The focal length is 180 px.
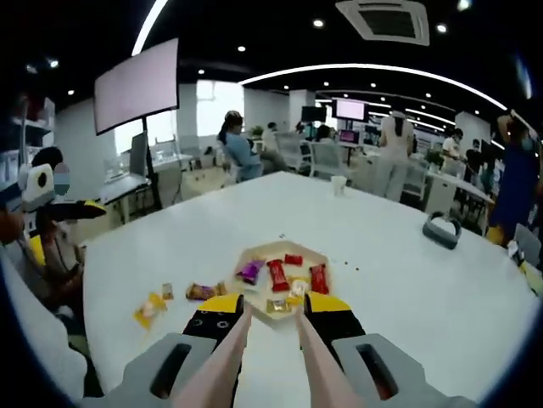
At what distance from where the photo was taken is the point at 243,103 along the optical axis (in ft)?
16.41

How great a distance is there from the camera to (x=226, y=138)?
1710mm

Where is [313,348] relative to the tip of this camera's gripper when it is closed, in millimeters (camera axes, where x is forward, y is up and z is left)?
(-75, 3, -4)

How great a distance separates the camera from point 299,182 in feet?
3.21

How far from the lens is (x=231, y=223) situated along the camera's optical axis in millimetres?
566

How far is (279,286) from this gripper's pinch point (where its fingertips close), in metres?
0.22

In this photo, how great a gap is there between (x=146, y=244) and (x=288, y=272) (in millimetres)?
427

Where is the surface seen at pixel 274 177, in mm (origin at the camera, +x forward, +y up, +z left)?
(1056, 196, -1)

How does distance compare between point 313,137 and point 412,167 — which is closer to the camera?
point 412,167

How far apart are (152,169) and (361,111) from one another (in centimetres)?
277.7

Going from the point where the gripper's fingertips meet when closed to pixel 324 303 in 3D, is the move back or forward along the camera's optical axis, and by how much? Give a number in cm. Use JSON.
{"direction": "back", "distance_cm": 4.2}

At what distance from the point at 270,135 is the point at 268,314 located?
10.779 ft

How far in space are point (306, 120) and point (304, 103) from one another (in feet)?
7.75

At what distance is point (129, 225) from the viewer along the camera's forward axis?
0.53 metres

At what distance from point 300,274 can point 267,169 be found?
1916 mm

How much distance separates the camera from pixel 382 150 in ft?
5.63

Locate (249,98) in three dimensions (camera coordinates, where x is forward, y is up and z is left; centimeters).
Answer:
(497.1, 362.5, 79.3)

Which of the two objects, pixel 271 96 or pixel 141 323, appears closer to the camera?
pixel 141 323

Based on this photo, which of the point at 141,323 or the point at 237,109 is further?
the point at 237,109

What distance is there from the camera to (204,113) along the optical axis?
14.060ft

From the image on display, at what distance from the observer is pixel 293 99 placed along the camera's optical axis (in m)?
5.35

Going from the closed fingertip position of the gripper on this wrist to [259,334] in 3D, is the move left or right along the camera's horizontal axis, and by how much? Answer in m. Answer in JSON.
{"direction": "left", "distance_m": 0.036}

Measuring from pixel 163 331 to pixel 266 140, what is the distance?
11.081 feet

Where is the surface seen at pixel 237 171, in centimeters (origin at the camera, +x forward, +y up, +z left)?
(195.1, 43.7, 41.6)

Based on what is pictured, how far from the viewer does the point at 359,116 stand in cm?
225.9

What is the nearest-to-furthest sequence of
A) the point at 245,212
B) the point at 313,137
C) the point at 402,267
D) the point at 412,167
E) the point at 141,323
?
the point at 141,323 < the point at 402,267 < the point at 245,212 < the point at 412,167 < the point at 313,137

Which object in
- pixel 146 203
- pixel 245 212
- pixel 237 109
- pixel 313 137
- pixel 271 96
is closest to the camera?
pixel 245 212
